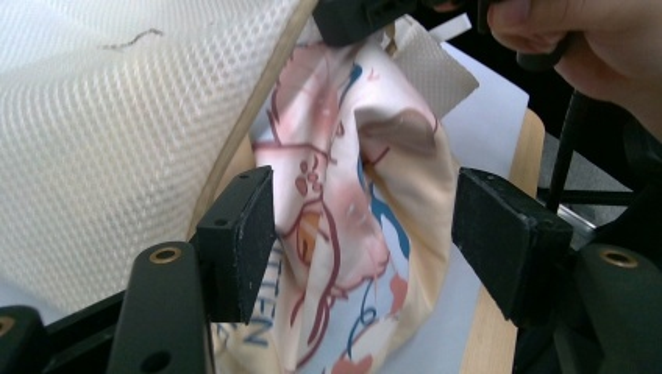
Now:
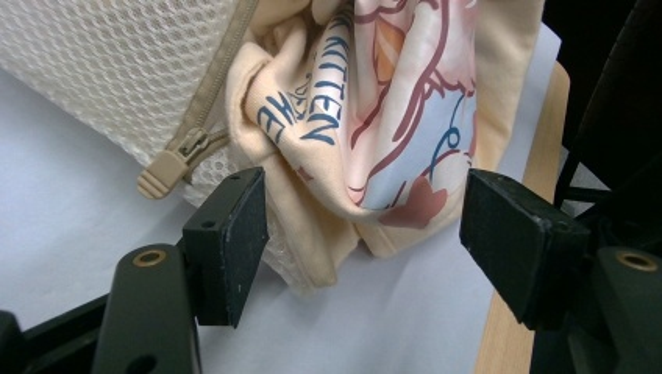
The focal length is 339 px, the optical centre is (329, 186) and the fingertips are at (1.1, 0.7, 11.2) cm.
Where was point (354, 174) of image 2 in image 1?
[291, 355]
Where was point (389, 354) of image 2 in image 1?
out of view
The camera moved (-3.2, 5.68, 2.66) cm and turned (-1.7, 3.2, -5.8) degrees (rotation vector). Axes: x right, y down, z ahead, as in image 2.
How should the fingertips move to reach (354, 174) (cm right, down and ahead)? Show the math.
Same point in image 1: (291, 355)
Lens distortion: small
With the camera's turn undone = (291, 355) rotated by (1.7, -3.2, 5.8) degrees = (256, 339)
Parallax in y = 339 − 174 = 165 px
Pixels from centre = 339 − 186 = 153 px
Depth = (focal length × move down − pixels from centre × move ahead) / parallax = (339 × 5.68 − 153 × 2.66) / 165 = (1925.52 − 406.98) / 165 = 1518.54 / 165 = 9.2 cm
Right of the camera = (x − centre x) × depth / focal length = (354 − 329) × 9.2 / 339 = 0.7 cm
Down from the camera = (y − centre y) × depth / focal length = (174 − 186) × 9.2 / 339 = -0.3 cm
Offset = (right, down, depth) − fingertips = (0.7, -0.3, 9.2) − (1.1, 0.7, 11.2) = (-0.4, -1.0, -2.0) cm
If I closed now, would that point be between the fingertips? maybe
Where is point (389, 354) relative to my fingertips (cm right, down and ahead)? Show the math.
Same point in image 1: out of view, so can't triangulate
Depth by eye ≈ 14.4 cm
Right of the camera = (x − centre x) × depth / focal length = (389 − 329) × 14.4 / 339 = 2.5 cm
Down from the camera = (y − centre y) × depth / focal length = (354 − 186) × 14.4 / 339 = 7.1 cm
Offset = (right, down, depth) − fingertips = (2.5, 7.1, 14.4) − (1.1, 0.7, 11.2) = (1.4, 6.4, 3.2) cm
If I closed now, would that point be between the fingertips? no
